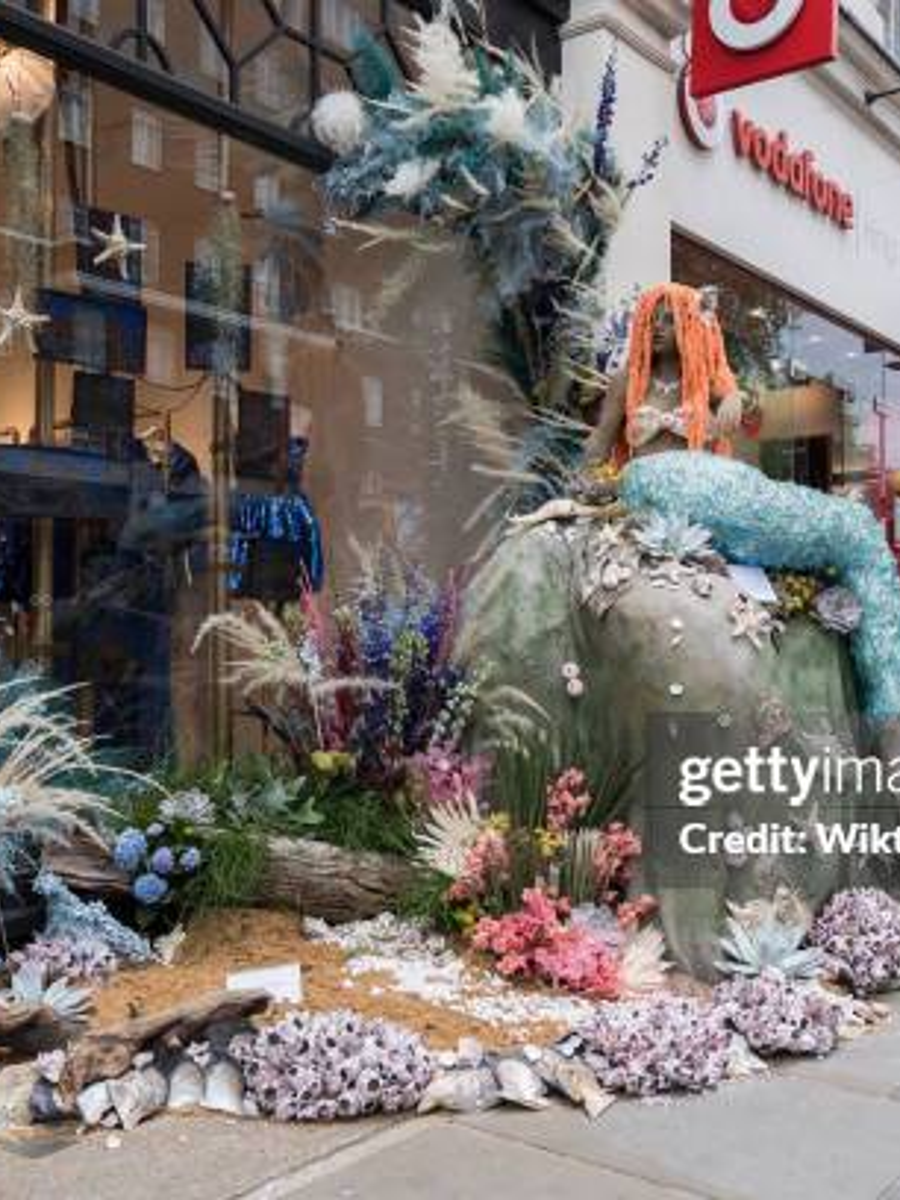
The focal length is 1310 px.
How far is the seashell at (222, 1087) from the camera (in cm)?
309.3
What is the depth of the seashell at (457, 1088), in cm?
314.1
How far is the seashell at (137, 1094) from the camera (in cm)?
302.9
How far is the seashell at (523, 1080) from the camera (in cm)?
317.4
